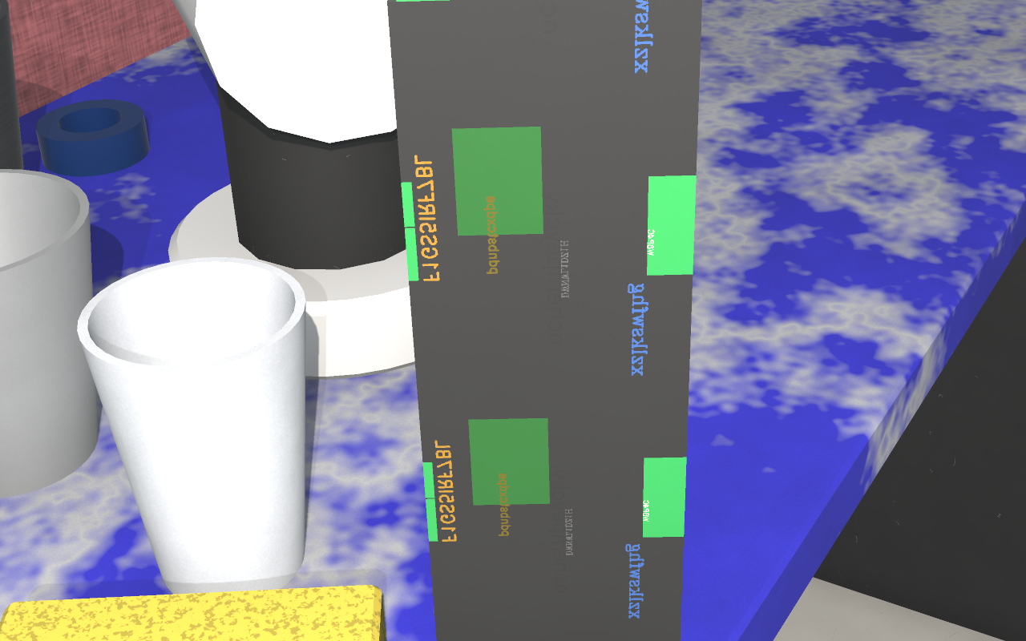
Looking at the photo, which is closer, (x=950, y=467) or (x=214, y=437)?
(x=214, y=437)

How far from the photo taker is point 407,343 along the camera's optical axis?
0.58 meters

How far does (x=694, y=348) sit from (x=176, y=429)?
237mm

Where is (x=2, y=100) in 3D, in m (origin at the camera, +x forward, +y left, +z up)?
(0.630, 0.215, 0.093)

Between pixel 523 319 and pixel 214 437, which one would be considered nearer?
pixel 523 319

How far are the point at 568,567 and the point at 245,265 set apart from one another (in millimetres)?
139

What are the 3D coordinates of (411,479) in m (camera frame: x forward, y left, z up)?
(0.523, 0.035, -0.056)

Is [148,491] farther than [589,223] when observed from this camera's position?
Yes

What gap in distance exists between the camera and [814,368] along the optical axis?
22.69 inches

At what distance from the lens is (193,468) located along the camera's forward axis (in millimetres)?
434

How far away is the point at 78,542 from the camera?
0.50 meters

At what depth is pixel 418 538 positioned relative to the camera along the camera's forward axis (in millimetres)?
495

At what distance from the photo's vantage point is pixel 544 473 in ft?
1.32

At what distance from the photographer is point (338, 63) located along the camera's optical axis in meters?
0.52

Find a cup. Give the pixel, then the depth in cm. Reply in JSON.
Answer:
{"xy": [210, 417], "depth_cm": 42.4}

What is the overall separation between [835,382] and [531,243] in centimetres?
23.6

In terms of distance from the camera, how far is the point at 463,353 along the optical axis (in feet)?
1.26

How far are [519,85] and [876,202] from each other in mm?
388
